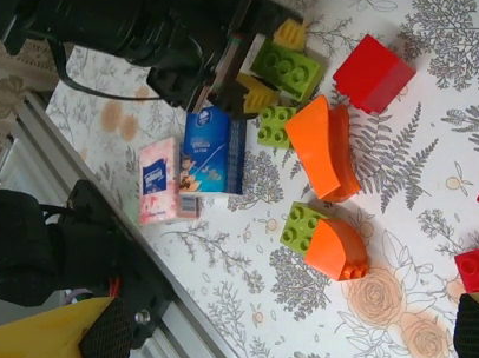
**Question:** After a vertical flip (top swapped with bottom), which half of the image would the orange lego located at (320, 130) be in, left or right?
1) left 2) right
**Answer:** 2

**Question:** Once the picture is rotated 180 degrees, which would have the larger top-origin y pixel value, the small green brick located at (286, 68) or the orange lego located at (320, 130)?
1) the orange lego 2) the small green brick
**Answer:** 2

